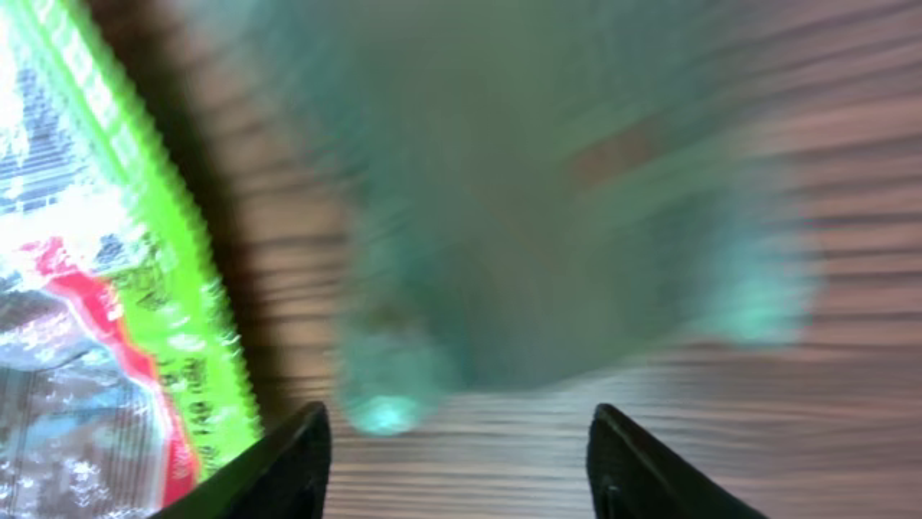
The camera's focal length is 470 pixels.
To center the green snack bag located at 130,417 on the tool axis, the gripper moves 9.1 centimetres to the left and 2.3 centimetres down.
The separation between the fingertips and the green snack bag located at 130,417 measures 9.7 centimetres.
